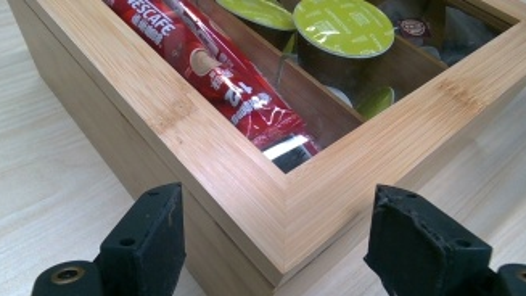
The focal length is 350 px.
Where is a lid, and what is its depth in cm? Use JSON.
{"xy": [343, 26], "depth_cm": 17.6}
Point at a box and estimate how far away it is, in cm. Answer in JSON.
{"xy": [271, 221], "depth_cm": 10.6}
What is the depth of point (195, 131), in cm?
11.8
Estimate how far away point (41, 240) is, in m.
0.18
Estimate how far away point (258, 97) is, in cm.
14.3
